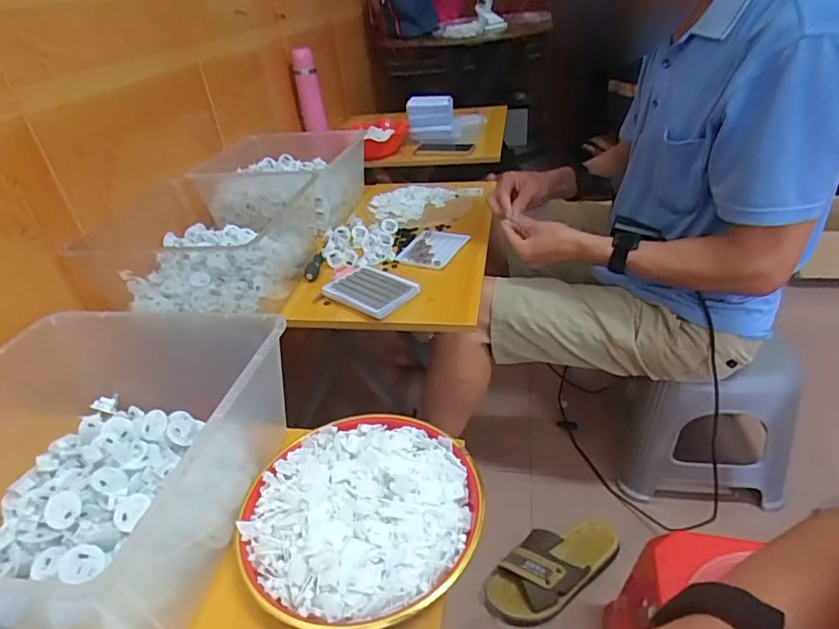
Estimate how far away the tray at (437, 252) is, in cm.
94.5
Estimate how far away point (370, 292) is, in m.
0.802
